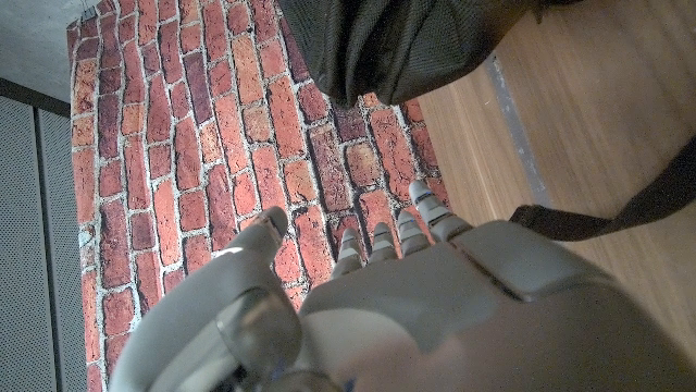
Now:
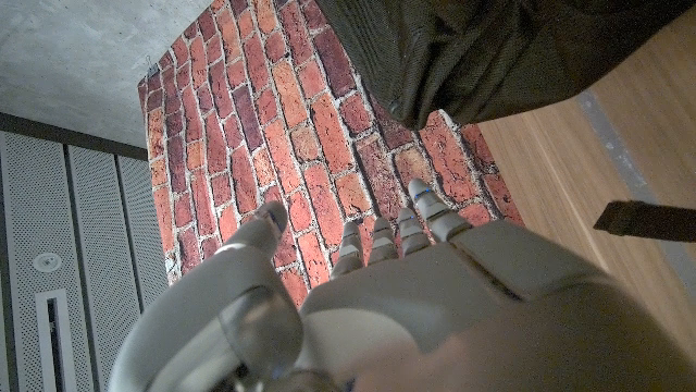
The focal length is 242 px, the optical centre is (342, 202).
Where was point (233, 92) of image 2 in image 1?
[184, 56]
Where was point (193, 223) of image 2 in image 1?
[121, 195]
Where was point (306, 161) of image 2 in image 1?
[255, 142]
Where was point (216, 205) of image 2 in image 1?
[153, 177]
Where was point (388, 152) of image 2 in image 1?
[341, 144]
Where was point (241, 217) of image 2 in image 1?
[180, 194]
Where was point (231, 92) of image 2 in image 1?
[182, 56]
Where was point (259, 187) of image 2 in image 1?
[204, 164]
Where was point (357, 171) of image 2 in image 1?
[307, 159]
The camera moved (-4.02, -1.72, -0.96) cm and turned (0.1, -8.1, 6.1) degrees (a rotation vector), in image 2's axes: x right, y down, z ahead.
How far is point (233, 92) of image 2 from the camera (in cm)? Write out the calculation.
In image 1: (184, 56)
Lens distortion: small, but non-square pixels can throw off triangulation
Estimated depth: about 71.1 cm
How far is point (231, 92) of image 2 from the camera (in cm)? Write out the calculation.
In image 1: (182, 56)
Lens distortion: small, but non-square pixels can throw off triangulation
Estimated depth: about 71.5 cm
